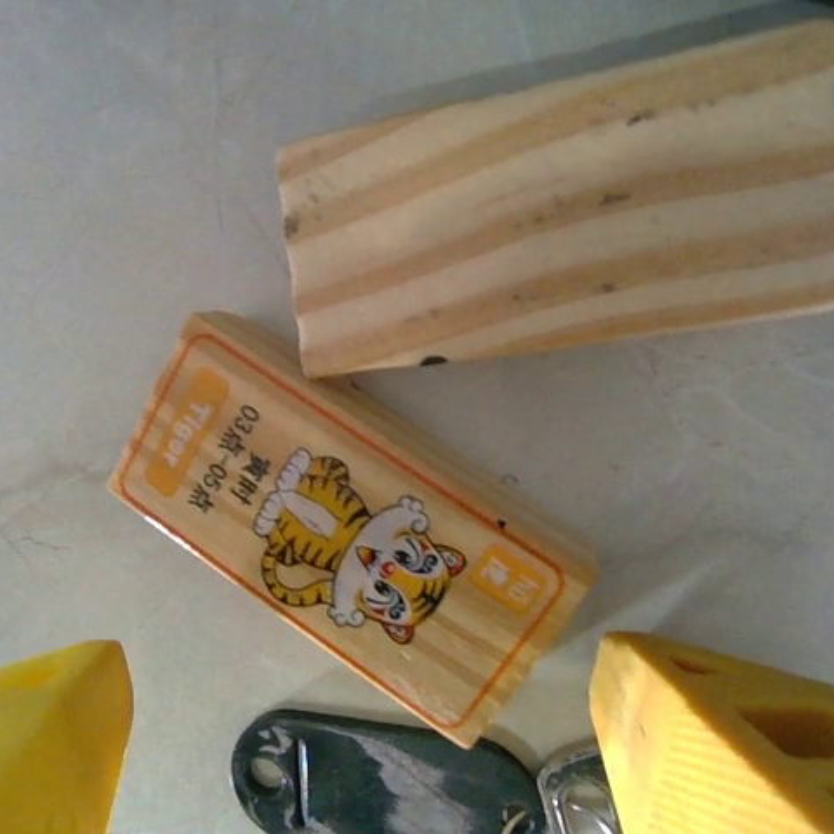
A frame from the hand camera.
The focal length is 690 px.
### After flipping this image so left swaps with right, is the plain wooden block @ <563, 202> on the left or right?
left

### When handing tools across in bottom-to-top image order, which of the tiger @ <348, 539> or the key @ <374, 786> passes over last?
the tiger

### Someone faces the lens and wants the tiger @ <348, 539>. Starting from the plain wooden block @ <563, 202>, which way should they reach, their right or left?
right

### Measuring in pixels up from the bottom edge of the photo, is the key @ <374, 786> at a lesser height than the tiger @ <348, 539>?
yes

